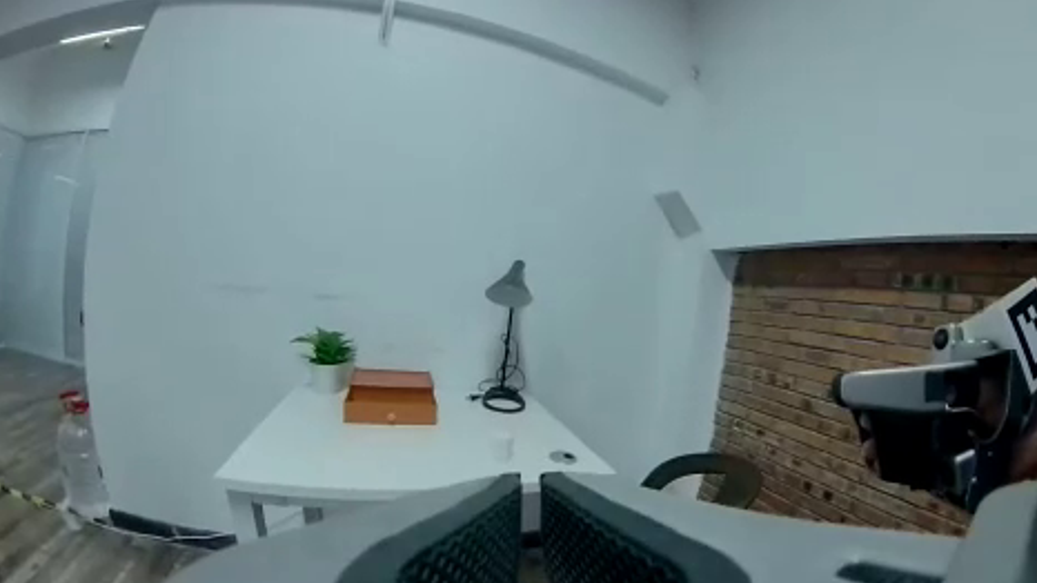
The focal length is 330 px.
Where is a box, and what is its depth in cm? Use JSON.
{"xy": [379, 394], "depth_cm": 92.1}
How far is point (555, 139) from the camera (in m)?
1.256
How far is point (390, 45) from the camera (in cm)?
100.3
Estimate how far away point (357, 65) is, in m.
0.973
